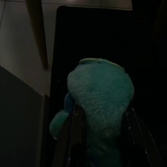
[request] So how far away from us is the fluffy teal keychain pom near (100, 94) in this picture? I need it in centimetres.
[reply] 8.7
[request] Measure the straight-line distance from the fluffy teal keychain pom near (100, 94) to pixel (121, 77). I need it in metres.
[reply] 0.021
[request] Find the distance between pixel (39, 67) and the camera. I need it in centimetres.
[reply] 79.0
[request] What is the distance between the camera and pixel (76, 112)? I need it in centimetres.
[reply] 8.7
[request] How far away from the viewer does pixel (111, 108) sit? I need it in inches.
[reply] 3.3
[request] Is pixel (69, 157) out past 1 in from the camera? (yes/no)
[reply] yes
